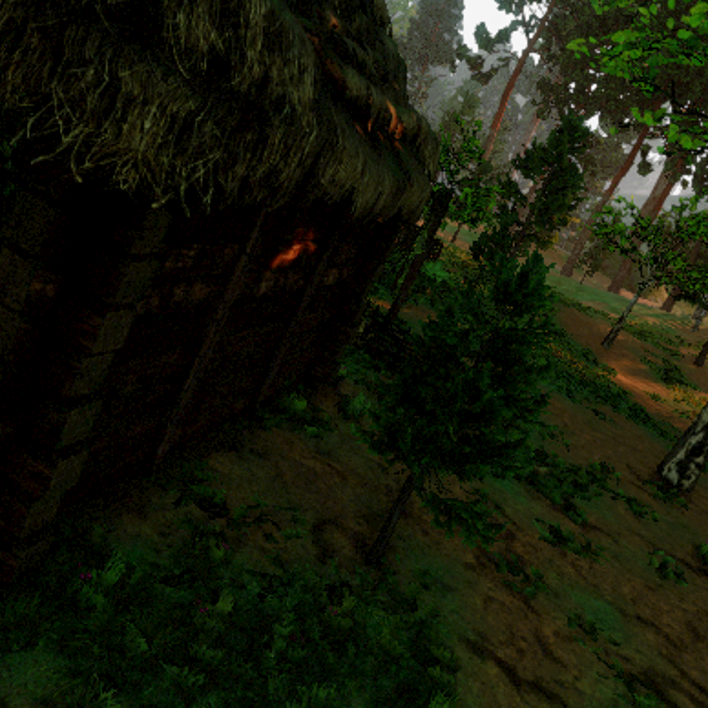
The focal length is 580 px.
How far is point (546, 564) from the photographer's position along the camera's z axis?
8511 mm

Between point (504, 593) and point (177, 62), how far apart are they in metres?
6.73

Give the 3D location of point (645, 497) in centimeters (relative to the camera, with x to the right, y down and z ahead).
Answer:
(603, 289, 1194)

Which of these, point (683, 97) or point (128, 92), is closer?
point (128, 92)

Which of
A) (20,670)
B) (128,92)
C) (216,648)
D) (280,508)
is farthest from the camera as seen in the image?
(280,508)

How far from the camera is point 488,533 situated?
19.6 feet

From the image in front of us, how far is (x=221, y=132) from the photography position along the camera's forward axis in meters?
3.56

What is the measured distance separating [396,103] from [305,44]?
395 centimetres

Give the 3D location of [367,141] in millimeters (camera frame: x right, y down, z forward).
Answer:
(156, -2259, 5922)

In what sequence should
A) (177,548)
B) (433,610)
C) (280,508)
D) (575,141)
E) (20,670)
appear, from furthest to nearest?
(575,141) > (280,508) > (433,610) > (177,548) > (20,670)

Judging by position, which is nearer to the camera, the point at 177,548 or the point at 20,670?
the point at 20,670

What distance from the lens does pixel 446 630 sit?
238 inches

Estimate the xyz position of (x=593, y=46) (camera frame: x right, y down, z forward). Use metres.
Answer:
(20.74, -26.60, 45.52)

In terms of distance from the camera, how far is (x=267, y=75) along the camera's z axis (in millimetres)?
3871

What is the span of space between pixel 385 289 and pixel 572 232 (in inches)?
2356

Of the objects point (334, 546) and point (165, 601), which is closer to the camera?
point (165, 601)

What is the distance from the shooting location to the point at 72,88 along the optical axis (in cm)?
318

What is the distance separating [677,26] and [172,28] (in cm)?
5092

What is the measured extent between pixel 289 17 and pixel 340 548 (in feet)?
17.1

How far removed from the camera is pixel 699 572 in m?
10.2

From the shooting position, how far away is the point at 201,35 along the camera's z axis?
3.21 metres

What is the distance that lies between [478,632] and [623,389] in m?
17.0

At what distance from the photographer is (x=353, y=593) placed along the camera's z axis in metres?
6.12
